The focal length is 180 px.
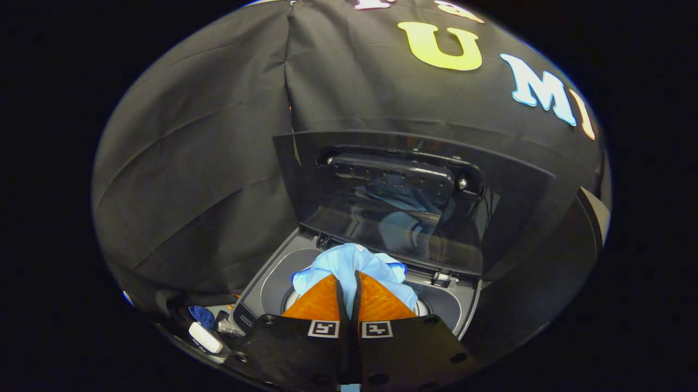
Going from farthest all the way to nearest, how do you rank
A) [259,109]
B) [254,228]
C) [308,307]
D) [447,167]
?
[254,228] → [259,109] → [447,167] → [308,307]

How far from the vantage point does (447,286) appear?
8.72 inches

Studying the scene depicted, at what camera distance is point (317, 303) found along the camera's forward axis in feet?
0.29

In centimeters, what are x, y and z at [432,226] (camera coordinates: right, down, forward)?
(10.4, 3.6, 21.9)

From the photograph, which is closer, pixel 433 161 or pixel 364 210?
pixel 433 161

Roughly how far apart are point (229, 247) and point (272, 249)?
21.7cm

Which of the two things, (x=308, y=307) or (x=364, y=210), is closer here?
(x=308, y=307)

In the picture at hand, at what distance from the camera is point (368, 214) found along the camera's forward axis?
259 millimetres

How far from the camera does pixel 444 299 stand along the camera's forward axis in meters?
0.22

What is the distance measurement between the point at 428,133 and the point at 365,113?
0.26m

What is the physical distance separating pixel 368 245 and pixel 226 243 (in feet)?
2.08

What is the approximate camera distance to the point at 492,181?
0.474 ft

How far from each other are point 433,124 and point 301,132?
21.85 inches

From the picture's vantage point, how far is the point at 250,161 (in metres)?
0.57

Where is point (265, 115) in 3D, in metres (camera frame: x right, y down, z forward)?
(-0.331, -0.376, 0.531)

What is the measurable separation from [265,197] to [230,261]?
0.38 metres

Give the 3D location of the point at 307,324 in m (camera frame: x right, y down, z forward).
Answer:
(-0.022, 0.065, 0.063)

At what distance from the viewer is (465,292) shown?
0.20 metres

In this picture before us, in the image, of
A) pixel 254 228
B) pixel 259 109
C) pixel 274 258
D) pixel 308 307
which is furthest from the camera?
pixel 254 228

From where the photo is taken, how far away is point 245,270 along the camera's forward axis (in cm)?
69.8

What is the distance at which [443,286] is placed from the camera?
228 mm

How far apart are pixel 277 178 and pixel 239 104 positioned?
15.12 inches

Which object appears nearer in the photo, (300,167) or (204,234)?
(300,167)
